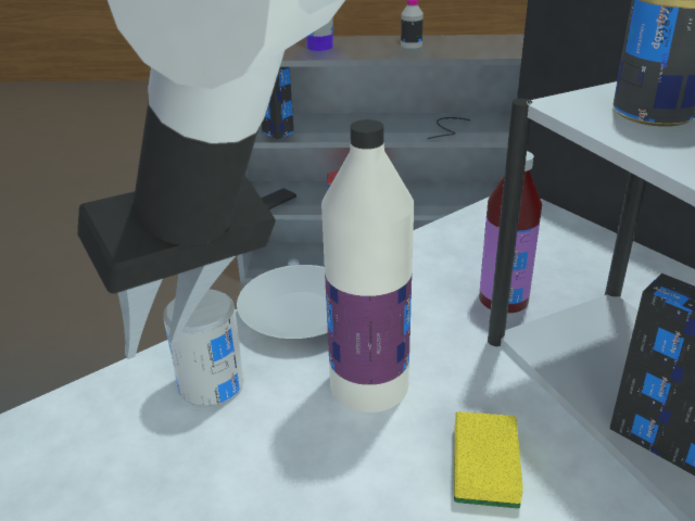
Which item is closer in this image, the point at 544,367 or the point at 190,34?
the point at 190,34

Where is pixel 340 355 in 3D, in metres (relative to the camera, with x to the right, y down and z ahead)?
(-0.007, 0.098, 0.739)

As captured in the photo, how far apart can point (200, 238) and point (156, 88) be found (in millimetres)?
91

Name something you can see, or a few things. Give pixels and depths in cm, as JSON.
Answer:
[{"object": "box", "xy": [684, 371], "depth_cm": 63.3}, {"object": "bottle", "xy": [368, 275], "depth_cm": 66.8}, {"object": "can", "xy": [668, 52], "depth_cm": 59.6}]

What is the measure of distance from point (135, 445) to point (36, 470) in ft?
0.315

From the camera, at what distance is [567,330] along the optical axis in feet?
2.804

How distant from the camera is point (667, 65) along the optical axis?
60.2cm

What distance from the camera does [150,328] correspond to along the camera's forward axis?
2.111 meters

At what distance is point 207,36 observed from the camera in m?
0.262

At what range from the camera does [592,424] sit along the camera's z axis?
0.729 metres

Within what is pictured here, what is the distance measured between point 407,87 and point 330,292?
1.544m

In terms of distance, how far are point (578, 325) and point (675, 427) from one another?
214 mm

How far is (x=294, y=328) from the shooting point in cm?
88.3

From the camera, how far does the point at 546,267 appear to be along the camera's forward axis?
988 mm

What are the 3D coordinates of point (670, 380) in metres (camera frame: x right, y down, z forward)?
(0.292, 0.108, 0.647)

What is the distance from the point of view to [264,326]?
2.887ft

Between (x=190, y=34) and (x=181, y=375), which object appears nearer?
(x=190, y=34)
